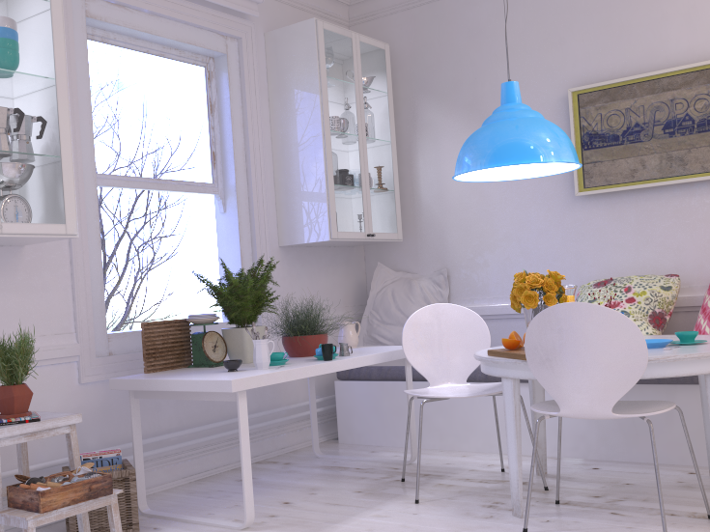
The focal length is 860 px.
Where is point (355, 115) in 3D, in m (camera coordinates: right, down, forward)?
(0.00, -0.93, 5.32)

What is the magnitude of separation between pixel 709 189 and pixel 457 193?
151 cm

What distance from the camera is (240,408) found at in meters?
3.40

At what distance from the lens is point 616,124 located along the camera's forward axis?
497 centimetres

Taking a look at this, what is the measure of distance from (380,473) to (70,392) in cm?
158

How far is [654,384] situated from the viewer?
13.8 ft

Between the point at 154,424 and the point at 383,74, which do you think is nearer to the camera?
the point at 154,424

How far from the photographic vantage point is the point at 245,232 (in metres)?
5.04

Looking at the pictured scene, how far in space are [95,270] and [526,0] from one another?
308 centimetres

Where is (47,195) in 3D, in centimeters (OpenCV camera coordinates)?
(-124, -29, 341)

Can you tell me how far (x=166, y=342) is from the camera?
13.1 ft

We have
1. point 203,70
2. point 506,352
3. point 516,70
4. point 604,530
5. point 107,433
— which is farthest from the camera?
point 516,70

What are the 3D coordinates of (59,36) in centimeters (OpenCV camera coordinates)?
(-122, -95, 351)

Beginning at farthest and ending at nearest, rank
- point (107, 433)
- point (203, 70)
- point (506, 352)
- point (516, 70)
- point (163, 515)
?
point (516, 70) → point (203, 70) → point (107, 433) → point (163, 515) → point (506, 352)

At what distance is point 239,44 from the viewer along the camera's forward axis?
5.11 metres

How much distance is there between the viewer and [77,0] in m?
4.14

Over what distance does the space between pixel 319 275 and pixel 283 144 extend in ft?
2.95

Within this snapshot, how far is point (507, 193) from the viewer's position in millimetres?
5411

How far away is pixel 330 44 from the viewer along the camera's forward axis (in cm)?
516

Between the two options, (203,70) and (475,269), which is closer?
(203,70)

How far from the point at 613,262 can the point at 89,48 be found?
3.13 meters

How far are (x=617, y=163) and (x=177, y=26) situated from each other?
8.48ft

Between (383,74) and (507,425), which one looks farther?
(383,74)
